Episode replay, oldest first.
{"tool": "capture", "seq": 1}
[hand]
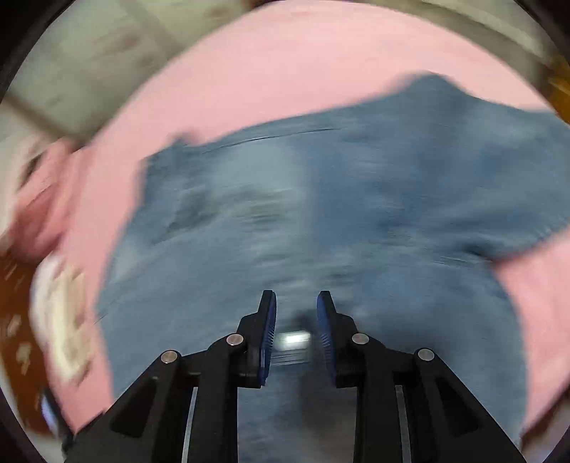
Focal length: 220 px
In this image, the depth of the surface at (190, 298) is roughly 0.148 metres.
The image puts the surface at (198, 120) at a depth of 0.210 metres.
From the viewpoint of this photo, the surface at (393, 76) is 0.151 metres away.
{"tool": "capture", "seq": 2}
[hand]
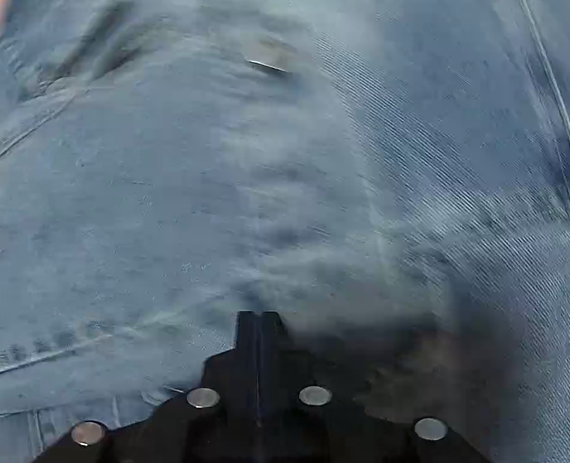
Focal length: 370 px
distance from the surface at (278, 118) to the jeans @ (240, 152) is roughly 0.018 metres
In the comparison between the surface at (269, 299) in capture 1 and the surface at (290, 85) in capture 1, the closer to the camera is the surface at (269, 299) in capture 1.
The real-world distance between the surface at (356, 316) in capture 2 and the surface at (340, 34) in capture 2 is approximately 0.098 metres.
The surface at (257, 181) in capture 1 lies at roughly 0.159 metres from the camera.
